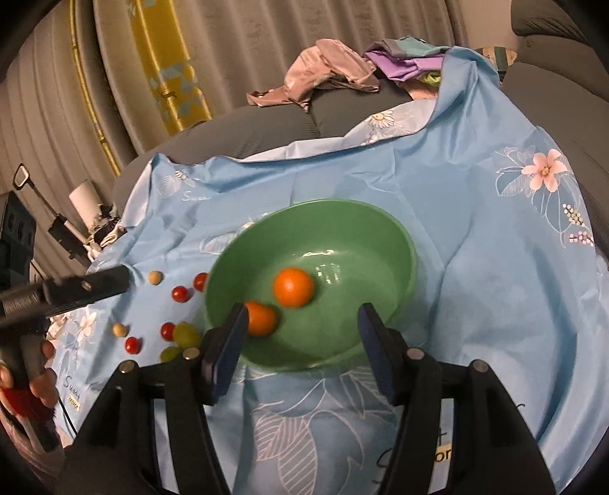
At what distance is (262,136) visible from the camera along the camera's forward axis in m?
0.56

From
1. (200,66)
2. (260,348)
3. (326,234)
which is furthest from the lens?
(200,66)

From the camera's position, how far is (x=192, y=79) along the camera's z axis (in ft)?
2.55

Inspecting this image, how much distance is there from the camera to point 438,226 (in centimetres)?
30.7

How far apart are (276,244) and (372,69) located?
1.630 ft

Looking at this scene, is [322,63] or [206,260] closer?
[206,260]

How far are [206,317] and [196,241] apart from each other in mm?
230

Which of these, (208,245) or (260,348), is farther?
(208,245)

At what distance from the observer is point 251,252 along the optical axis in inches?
11.31

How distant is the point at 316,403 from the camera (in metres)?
0.18

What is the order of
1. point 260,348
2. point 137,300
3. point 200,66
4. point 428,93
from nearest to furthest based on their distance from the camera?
1. point 260,348
2. point 137,300
3. point 428,93
4. point 200,66

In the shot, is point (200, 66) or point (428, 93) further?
point (200, 66)

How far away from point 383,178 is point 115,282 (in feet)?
1.46

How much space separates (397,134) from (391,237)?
14.27 inches

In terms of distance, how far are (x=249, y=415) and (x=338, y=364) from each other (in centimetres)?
11.4

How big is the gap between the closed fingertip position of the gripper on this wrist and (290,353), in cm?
11.6

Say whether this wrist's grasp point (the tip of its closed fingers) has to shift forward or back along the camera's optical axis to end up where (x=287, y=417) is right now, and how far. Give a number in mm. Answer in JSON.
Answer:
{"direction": "forward", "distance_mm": 40}

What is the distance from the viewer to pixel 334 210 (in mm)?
280

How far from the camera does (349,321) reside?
0.776 ft

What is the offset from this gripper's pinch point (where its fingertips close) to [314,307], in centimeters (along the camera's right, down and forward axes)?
(0.8, 3.0, 13.2)

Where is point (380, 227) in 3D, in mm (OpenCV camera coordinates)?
(80, -24, 242)

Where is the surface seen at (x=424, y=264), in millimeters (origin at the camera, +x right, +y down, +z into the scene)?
(148, 19, 264)

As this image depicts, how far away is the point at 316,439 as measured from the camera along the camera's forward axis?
14.9 centimetres

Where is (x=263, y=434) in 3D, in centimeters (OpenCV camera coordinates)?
(-3.8, 16.7, 15.9)

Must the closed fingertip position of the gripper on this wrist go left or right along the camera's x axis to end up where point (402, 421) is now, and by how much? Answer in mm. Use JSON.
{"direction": "right", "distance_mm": 24}

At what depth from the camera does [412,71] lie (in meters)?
0.40

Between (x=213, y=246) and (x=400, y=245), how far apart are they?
293mm
